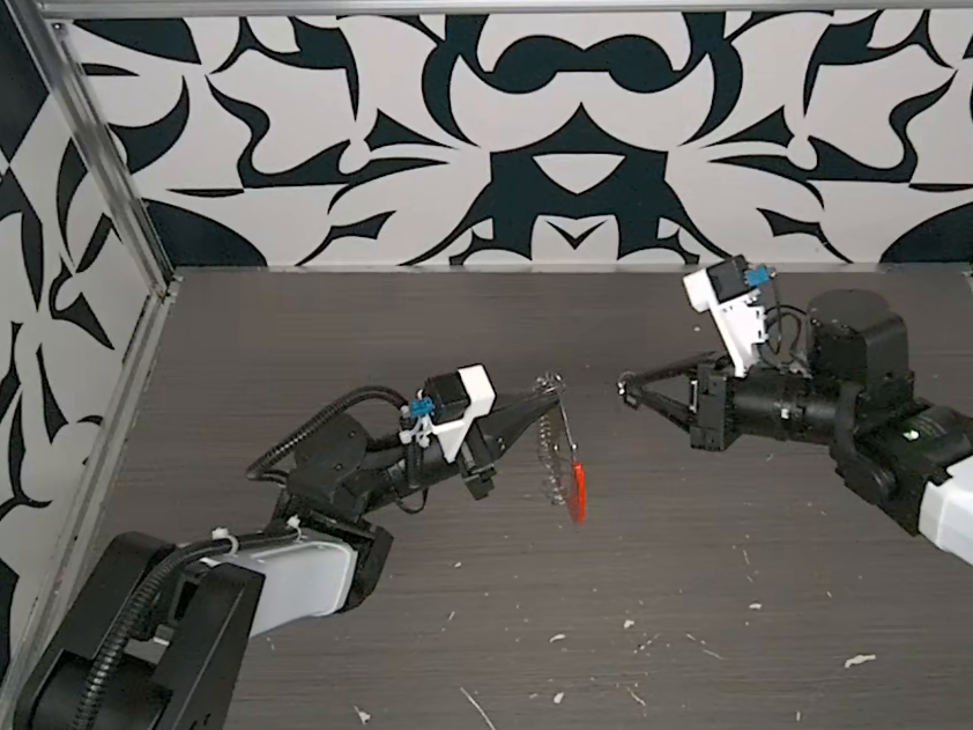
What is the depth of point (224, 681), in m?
0.499
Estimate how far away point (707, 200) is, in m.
1.204
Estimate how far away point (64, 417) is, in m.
1.060
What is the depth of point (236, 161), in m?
1.147
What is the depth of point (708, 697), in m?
0.870
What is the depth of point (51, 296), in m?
1.028
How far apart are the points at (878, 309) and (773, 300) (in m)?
0.089
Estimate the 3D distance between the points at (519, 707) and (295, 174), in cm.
72.3
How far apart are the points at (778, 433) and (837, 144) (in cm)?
61.1
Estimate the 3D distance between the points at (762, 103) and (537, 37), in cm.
29.4
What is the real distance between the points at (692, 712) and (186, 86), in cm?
91.2
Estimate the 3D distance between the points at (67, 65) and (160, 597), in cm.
75.6
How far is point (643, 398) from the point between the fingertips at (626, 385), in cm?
2.0
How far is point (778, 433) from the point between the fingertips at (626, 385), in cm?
14.0
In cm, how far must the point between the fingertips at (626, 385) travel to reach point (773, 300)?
14.9
